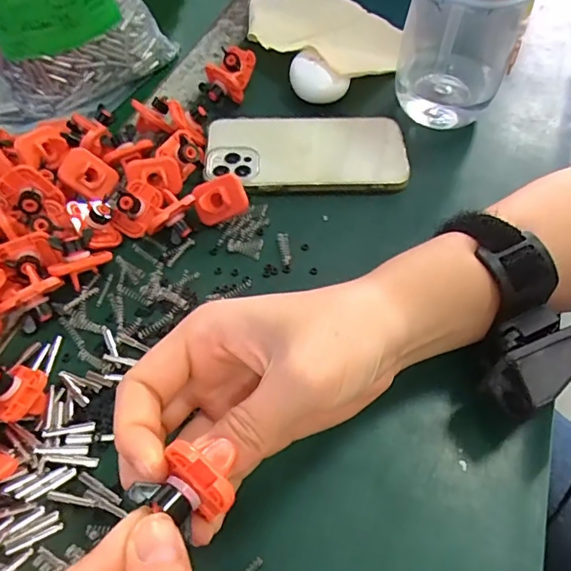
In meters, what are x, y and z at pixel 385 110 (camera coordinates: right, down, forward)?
(0.081, -0.140, 0.407)

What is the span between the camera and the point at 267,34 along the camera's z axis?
0.434 m

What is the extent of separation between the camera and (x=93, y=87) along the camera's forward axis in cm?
42.0

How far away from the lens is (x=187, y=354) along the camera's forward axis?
192 mm

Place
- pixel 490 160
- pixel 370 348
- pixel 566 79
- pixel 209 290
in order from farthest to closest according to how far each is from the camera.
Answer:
pixel 566 79 > pixel 490 160 > pixel 209 290 > pixel 370 348

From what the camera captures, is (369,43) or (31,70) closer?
(31,70)

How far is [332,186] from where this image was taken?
35.7 cm

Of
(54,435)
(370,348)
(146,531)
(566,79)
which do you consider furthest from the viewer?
(566,79)

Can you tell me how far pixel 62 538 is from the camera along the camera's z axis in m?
0.234

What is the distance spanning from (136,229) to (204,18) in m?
0.387

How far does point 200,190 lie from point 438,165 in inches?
7.08

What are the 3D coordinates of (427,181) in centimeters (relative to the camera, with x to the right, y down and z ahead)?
(10.5, -7.7, 37.3)

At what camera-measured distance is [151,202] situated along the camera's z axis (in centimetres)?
33.2

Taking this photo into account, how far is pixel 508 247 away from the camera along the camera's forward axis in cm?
24.2

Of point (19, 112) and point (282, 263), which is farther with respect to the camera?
point (19, 112)

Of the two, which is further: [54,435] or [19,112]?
[19,112]

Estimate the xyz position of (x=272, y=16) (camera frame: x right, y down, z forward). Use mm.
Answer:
(-12, -240, 460)

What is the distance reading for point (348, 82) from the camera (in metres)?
0.395

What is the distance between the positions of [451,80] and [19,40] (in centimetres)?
32.3

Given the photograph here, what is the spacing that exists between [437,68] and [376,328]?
286mm

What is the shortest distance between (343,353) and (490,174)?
0.263 meters

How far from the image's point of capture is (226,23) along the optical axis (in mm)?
475

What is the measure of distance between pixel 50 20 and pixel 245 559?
1.208 feet
